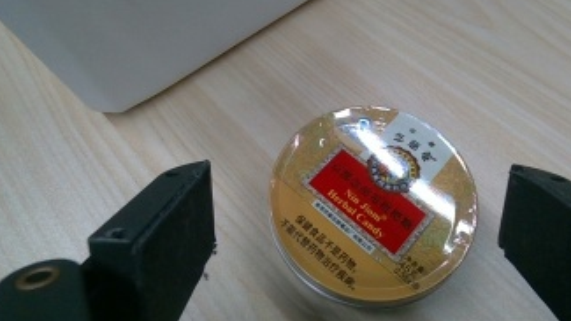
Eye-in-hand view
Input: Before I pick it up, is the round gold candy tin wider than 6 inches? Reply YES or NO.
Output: NO
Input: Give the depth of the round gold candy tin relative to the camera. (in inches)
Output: approximately 4.9 inches
